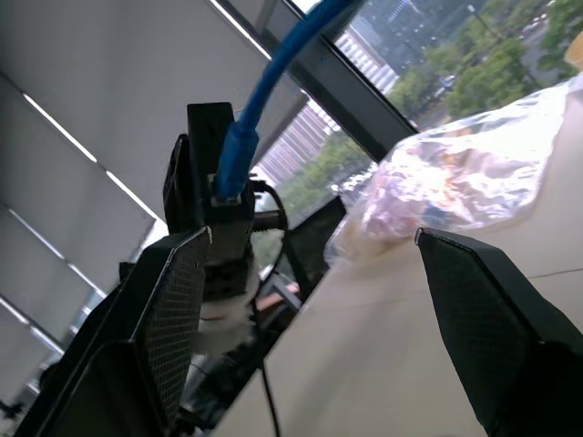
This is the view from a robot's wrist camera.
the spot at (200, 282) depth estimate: 0.092 m
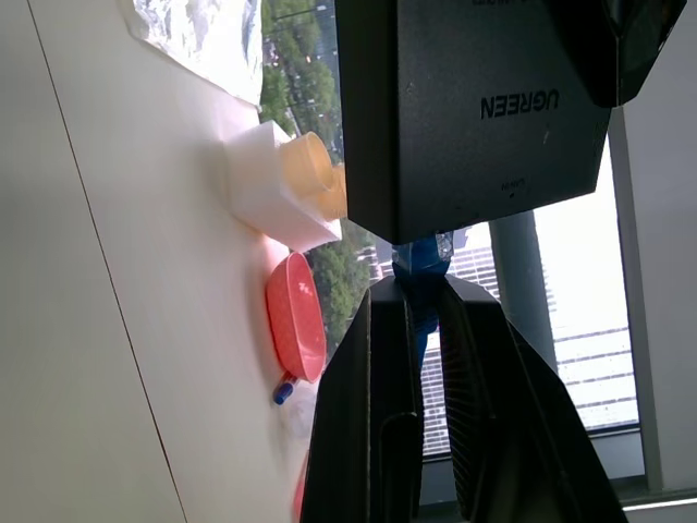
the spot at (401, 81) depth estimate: 0.064 m
